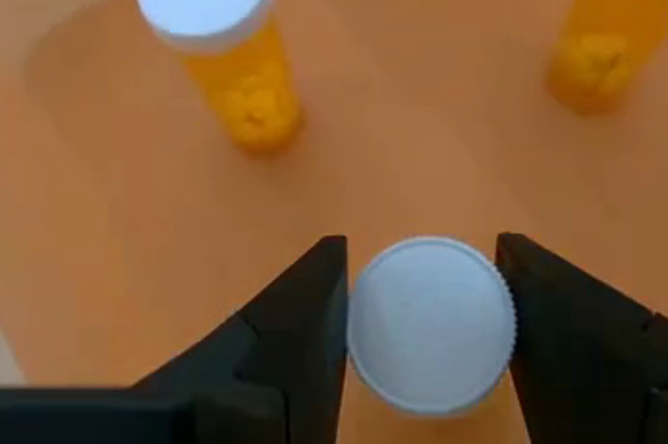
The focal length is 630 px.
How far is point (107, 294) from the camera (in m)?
0.159
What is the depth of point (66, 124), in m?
0.180
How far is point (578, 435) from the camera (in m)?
0.073
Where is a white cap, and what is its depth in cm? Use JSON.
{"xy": [429, 323], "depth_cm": 9.0}
